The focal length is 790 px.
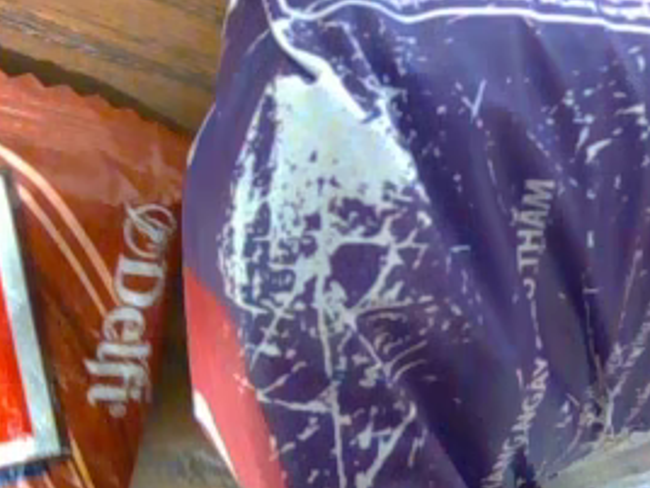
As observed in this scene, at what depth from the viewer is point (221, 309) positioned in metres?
0.071

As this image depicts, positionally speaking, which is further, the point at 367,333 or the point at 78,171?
the point at 78,171

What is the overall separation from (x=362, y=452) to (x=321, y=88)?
0.103ft

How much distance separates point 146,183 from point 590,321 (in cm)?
5.4

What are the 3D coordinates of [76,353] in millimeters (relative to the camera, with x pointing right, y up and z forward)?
(-28, -12, 94)

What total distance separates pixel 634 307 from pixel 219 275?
1.65 inches

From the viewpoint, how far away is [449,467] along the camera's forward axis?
7.1cm

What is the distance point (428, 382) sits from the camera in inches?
2.75

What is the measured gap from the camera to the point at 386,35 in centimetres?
7.0

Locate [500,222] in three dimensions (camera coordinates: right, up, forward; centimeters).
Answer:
(1.6, 0.2, 7.0)

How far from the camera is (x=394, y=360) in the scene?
0.069m

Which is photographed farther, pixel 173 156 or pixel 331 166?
pixel 173 156

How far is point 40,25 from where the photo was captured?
105 millimetres

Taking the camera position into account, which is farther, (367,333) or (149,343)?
(149,343)

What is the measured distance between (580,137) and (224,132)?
0.107ft

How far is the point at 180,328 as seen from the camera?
4.29 inches

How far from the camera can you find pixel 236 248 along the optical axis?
68 mm

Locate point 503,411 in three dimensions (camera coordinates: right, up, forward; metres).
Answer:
(0.017, -0.016, 0.073)

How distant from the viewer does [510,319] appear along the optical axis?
72 mm

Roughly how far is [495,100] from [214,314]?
0.104 feet
